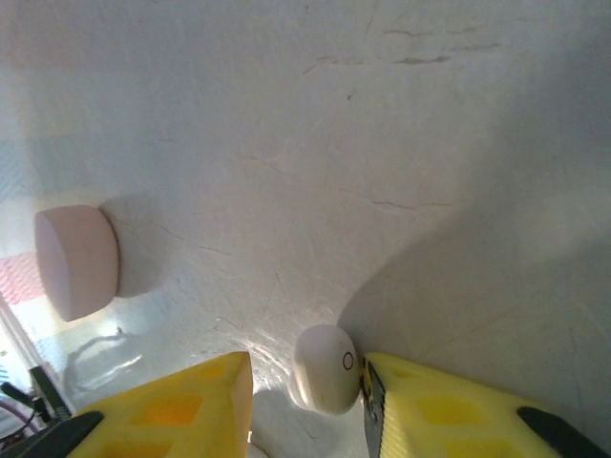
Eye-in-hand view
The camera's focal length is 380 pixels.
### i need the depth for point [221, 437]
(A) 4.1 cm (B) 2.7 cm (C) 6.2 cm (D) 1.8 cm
C

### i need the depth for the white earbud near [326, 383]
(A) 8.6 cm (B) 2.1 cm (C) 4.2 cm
A

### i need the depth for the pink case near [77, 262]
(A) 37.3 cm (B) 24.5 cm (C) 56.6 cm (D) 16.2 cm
D

